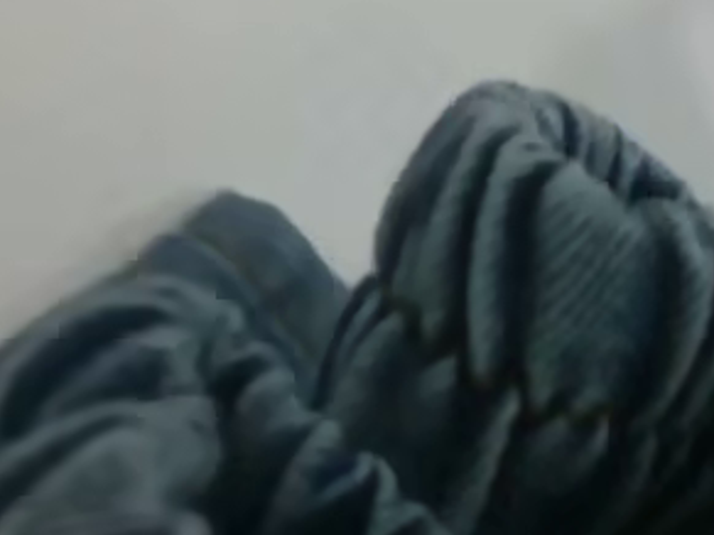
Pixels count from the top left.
sensor-to-point 67,261 distance ... 31 centimetres
point 442,30 range from camera ... 37 centimetres
viewer distance to point 450,3 ... 37 centimetres
point 128,187–point 391,109 distance ... 7 centimetres
